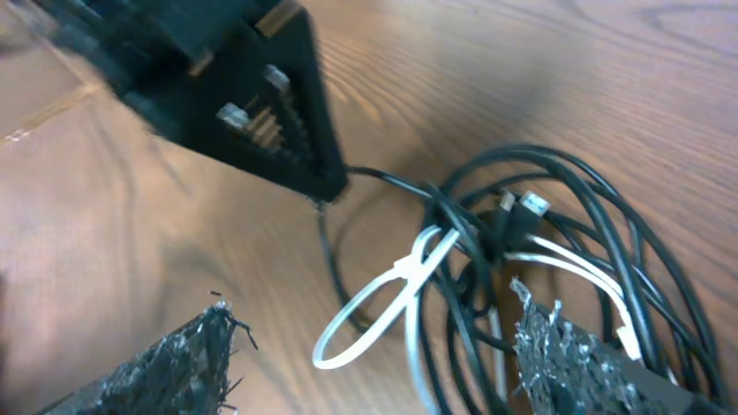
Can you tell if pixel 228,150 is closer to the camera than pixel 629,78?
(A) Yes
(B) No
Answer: (A)
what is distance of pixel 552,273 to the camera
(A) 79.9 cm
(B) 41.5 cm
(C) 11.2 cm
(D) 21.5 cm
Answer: (D)
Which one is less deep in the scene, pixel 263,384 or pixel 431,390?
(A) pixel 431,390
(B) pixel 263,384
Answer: (A)
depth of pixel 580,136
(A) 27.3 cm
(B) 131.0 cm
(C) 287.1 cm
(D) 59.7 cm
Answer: (A)
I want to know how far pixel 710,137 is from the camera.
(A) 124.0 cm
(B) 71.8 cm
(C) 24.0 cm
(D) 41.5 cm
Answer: (C)
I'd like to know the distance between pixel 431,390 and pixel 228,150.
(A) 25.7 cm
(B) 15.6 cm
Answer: (B)
